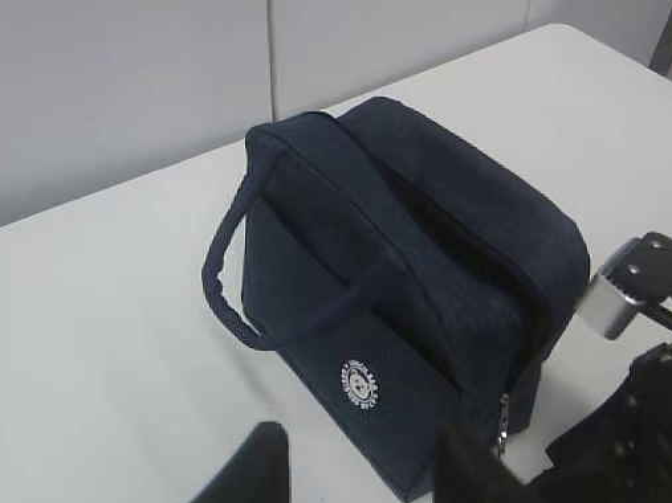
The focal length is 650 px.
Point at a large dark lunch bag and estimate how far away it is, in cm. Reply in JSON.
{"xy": [416, 285], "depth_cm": 33.2}
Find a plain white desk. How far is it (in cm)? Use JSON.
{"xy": [85, 343], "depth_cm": 51.4}
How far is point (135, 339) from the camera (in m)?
0.520
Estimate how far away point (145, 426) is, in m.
0.469
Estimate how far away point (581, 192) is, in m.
0.667
